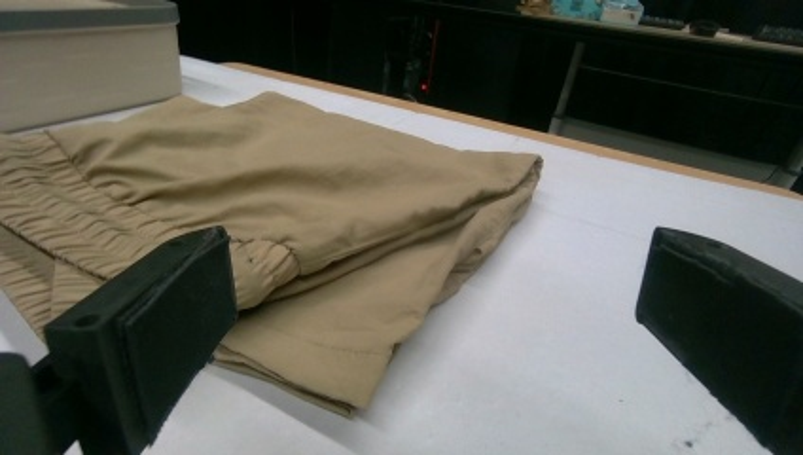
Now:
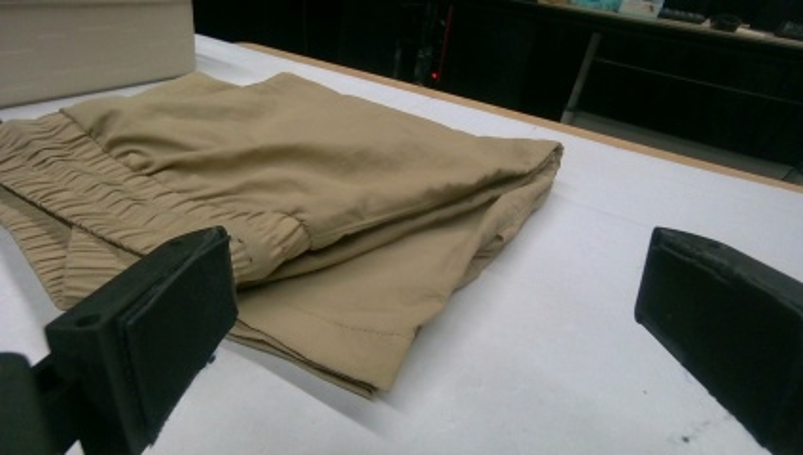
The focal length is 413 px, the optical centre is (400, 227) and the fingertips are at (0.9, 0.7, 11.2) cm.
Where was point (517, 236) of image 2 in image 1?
[498, 248]
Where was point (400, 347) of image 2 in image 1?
[377, 365]
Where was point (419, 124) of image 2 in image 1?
[402, 140]
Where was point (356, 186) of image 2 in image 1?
[341, 205]
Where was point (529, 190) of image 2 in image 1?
[507, 202]
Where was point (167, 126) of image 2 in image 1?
[151, 150]
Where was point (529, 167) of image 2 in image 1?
[510, 185]
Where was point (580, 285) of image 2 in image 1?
[560, 295]
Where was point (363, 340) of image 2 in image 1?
[341, 359]
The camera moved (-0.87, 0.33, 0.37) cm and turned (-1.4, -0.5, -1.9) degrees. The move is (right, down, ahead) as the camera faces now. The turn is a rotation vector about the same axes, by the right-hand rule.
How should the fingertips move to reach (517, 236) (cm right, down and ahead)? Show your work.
Match in image 1: (498, 248)
Lens distortion: small
Corrected for the turn = (498, 248) rotated by (1.4, 0.5, 1.9) degrees = (501, 241)
Parallax in x = 501 − 517 = -16 px
Pixels from centre = 501 − 400 = 101 px
Depth = (focal length × move right − pixels from centre × move ahead) / parallax = (413 × (-0.87) − 101 × 0.37) / (-16) = (-359.31 − 37.37) / (-16) = -396.68 / (-16) = 24.8 cm
Right of the camera = (x − centre x) × depth / focal length = (517 − 400) × 24.8 / 413 = 7.0 cm
Down from the camera = (y − centre y) × depth / focal length = (236 − 227) × 24.8 / 413 = 0.5 cm
Offset = (right, down, depth) − fingertips = (7.0, 0.5, 24.8) − (0.9, 0.7, 11.2) = (6.1, -0.2, 13.6) cm
Between the fingers? no
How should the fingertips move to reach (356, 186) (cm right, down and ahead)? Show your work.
Match in image 1: (341, 205)
Lens distortion: small, but the shift is too small to rely on once the turn is undone
Depth ≈ 23.9 cm
Right of the camera = (x − centre x) × depth / focal length = (356 − 400) × 23.9 / 413 = -2.5 cm
Down from the camera = (y − centre y) × depth / focal length = (186 − 227) × 23.9 / 413 = -2.4 cm
Offset = (right, down, depth) − fingertips = (-2.5, -2.4, 23.9) − (0.9, 0.7, 11.2) = (-3.4, -3.1, 12.7) cm
Between the fingers? no
